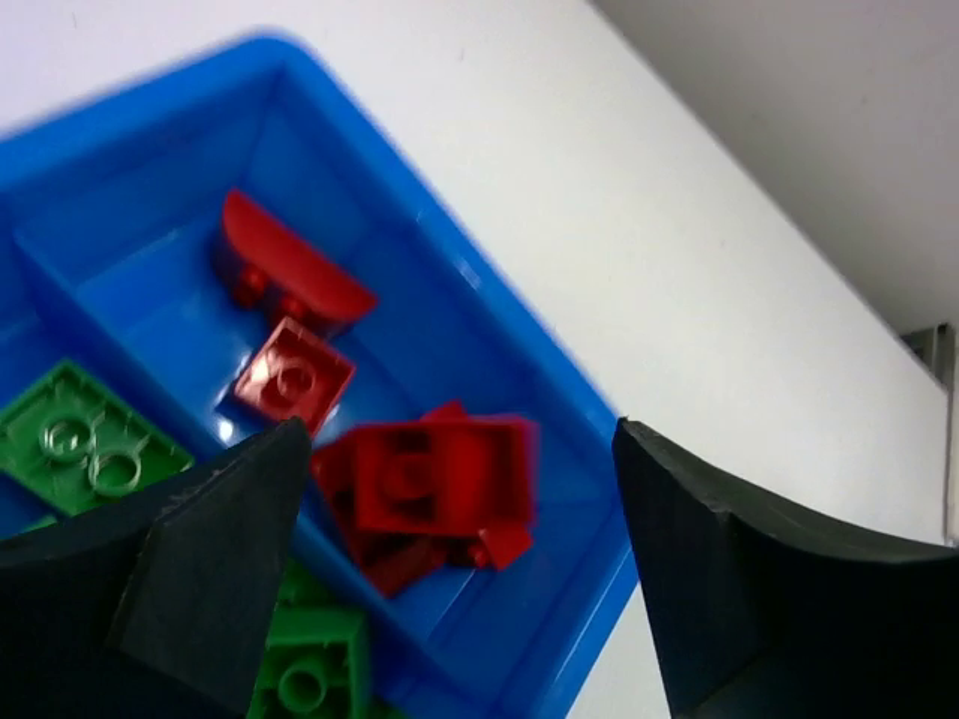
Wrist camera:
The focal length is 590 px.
Seen from the reverse side of a transparent slide of this photo, which side of the red lego brick near column 297, row 375 is the green brick near column 75, row 445 on: right or left? -> Right
Where should a text box go to avoid covering the red lego brick near column 297, row 375, right or left? -> Right
